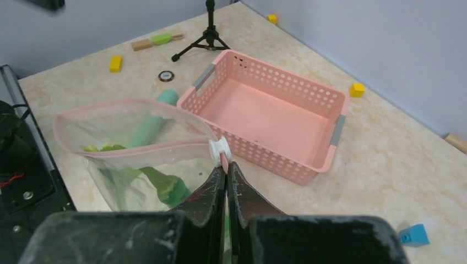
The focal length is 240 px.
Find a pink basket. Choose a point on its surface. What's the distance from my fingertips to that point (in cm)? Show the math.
Where the fingertips would meet: pixel (227, 166), depth: about 14.9 cm
Pink basket: pixel (276, 113), depth: about 55.9 cm
Ahead = object depth - fingertip depth = 55.9 - 14.9 = 41.0 cm
Right of the fingertips: about 10.5 cm
Down from the fingertips: about -6.9 cm
Total distance = sqrt(ahead^2 + right^2 + down^2) = sqrt(41.0^2 + 10.5^2 + (-6.9)^2) = 42.9 cm
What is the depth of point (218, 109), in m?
0.554
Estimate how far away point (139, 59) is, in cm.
63.9
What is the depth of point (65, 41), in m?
0.637
